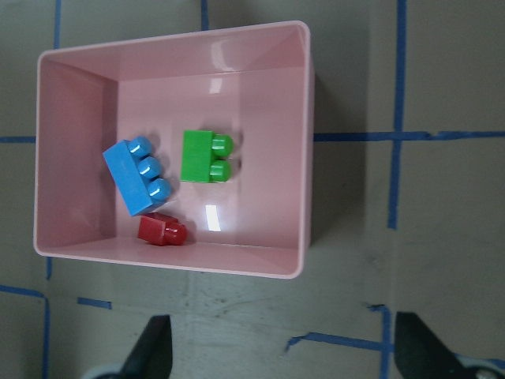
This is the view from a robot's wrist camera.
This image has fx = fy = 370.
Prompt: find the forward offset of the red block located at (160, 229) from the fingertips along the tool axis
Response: Close to 302 mm.

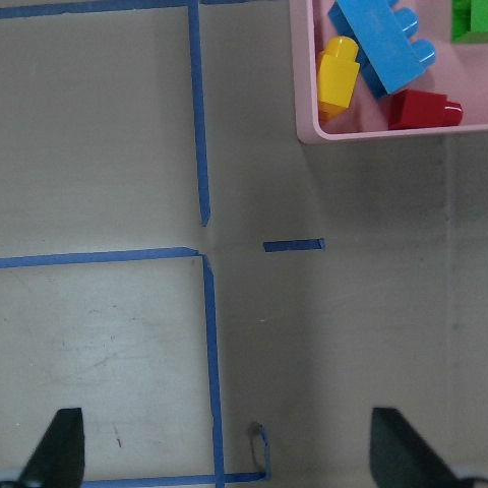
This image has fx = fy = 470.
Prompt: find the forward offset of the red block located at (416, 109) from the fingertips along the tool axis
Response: Close to 282 mm.

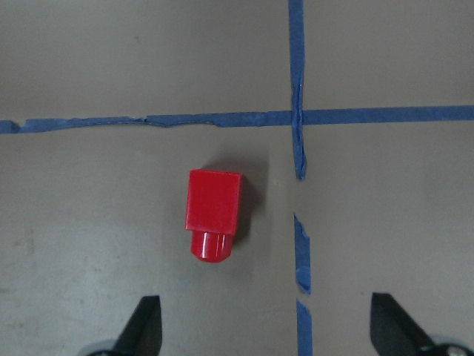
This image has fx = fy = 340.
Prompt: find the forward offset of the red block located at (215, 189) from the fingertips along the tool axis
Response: Close to 52 mm.

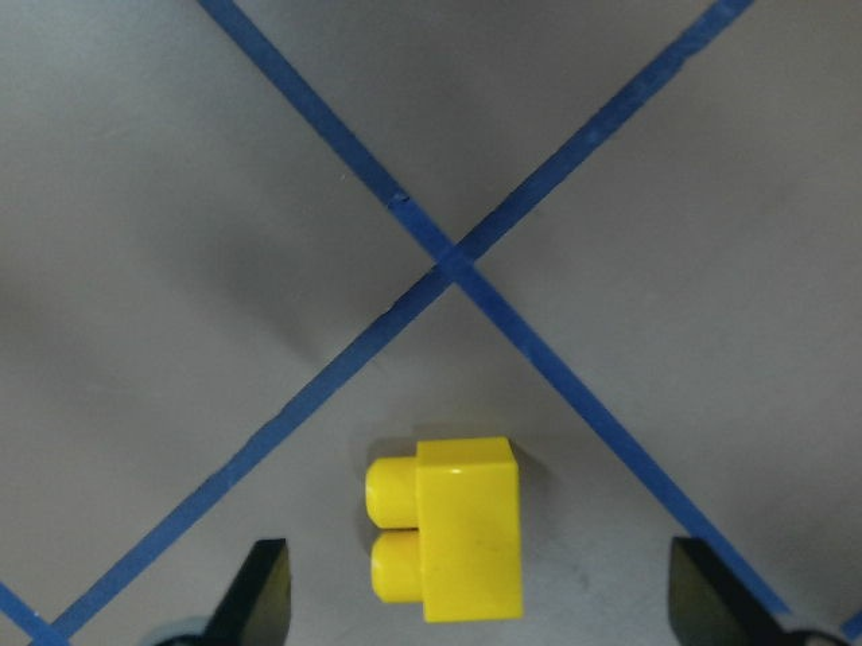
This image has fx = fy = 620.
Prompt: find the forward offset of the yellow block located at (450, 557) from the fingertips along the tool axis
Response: Close to 70 mm.

